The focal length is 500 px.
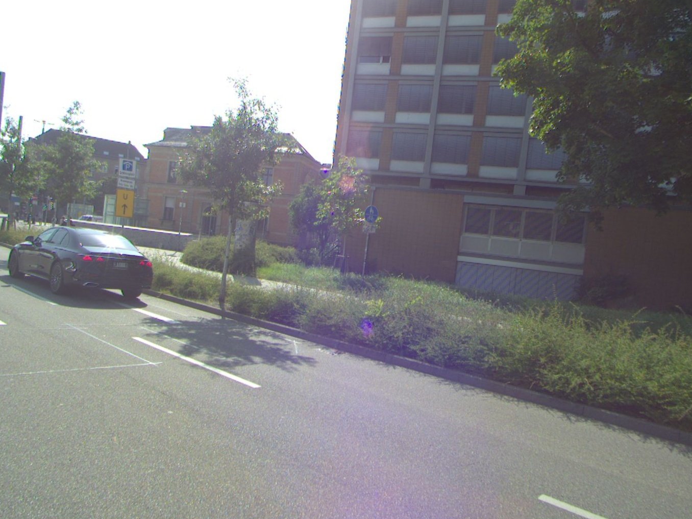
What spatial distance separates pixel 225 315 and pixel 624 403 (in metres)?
7.67

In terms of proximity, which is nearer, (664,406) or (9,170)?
(664,406)

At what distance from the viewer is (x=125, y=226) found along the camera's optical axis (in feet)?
156

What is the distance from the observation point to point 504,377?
7.25 meters

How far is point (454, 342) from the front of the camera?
771cm

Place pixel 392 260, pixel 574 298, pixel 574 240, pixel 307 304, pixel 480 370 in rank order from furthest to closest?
pixel 392 260 → pixel 574 240 → pixel 574 298 → pixel 307 304 → pixel 480 370

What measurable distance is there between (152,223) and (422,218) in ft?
142

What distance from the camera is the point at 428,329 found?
8.70 meters

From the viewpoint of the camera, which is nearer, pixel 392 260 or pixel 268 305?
pixel 268 305

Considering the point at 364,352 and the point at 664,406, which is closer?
the point at 664,406

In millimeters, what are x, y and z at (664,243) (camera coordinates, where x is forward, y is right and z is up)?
(22607, 14121, 660)

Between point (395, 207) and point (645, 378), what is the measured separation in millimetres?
21032

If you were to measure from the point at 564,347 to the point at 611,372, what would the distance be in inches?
30.5

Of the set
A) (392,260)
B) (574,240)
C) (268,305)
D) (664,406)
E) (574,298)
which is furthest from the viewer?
(392,260)

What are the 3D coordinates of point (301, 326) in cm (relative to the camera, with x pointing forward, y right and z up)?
(996, -87, -129)

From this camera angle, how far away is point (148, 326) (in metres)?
8.52

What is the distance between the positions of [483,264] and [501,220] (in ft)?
7.40

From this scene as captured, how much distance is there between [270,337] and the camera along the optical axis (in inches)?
356

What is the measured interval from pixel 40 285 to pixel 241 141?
6028 mm

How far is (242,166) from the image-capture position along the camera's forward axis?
11225 millimetres

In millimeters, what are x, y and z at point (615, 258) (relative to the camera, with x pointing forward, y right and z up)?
(23230, 12328, 51)

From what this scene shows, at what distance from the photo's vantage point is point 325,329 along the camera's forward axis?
9.41 metres

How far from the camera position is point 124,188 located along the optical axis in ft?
54.4
